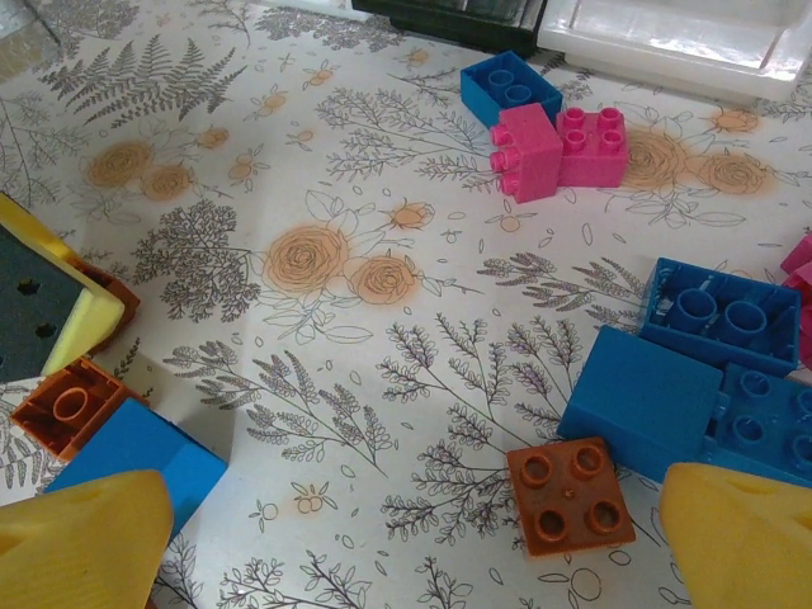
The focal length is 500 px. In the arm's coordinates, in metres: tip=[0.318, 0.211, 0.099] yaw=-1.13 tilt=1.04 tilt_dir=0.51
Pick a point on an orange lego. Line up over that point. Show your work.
Orange lego: at (571, 504)
Going straight down, the gripper lands at: (444, 555)
Error right in the picture ≈ 0.040 m
Error up in the picture ≈ 0.010 m
Picture right, in the arm's axes = (cos(yaw), sin(yaw)) = (cos(-1.13), sin(-1.13)) = (0.427, -0.904)
Picture up, in the arm's axes = (-sin(yaw), cos(yaw)) = (0.904, 0.427)
Move = error right × picture right + error up × picture up = 0.040 × (0.427, -0.904) + 0.010 × (0.904, 0.427) = (0.026, -0.032) m
New position = tip + move = (0.318, 0.211) + (0.026, -0.032) = (0.344, 0.179) m
Length of the move = √(0.026² + (-0.032)²) = 0.041 m
Lined up before moving (within 0.02 m)? 0.041 ≥ 0.02, so no
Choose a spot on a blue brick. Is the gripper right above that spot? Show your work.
Blue brick: at (643, 396)
Going straight down, the gripper lands at: (444, 555)
Error right in the picture ≈ 0.065 m
Error up in the picture ≈ 0.038 m
Picture right, in the arm's axes = (cos(yaw), sin(yaw)) = (cos(-1.13), sin(-1.13)) = (0.427, -0.904)
Picture up, in the arm's axes = (-sin(yaw), cos(yaw)) = (0.904, 0.427)
Move = error right × picture right + error up × picture up = 0.065 × (0.427, -0.904) + 0.038 × (0.904, 0.427) = (0.062, -0.043) m
New position = tip + move = (0.318, 0.211) + (0.062, -0.043) = (0.380, 0.168) m
Length of the move = √(0.062² + (-0.043)²) = 0.075 m
Lined up (within 0.02 m)? 0.075 ≥ 0.02, so no
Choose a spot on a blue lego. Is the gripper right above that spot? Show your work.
Blue lego: at (500, 83)
Going straight down, the gripper lands at: (444, 555)
Error right in the picture ≈ 0.044 m
Error up in the picture ≈ 0.222 m
Picture right, in the arm's axes = (cos(yaw), sin(yaw)) = (cos(-1.13), sin(-1.13)) = (0.427, -0.904)
Picture up, in the arm's axes = (-sin(yaw), cos(yaw)) = (0.904, 0.427)
Move = error right × picture right + error up × picture up = 0.044 × (0.427, -0.904) + 0.222 × (0.904, 0.427) = (0.219, 0.055) m
New position = tip + move = (0.318, 0.211) + (0.219, 0.055) = (0.537, 0.266) m
Length of the move = √(0.219² + 0.055²) = 0.226 m
Lined up (within 0.02 m)? 0.226 ≥ 0.02, so no
